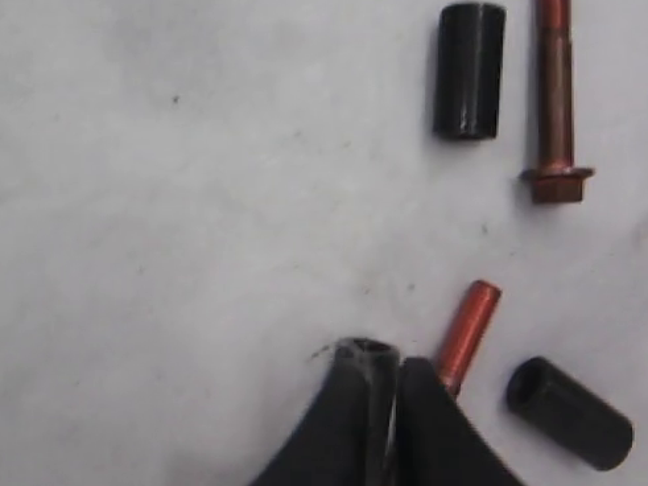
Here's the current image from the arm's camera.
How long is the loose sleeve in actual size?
Looks like 40 mm.
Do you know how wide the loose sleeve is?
Just about 19 mm.
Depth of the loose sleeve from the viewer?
It's about 193 mm away.
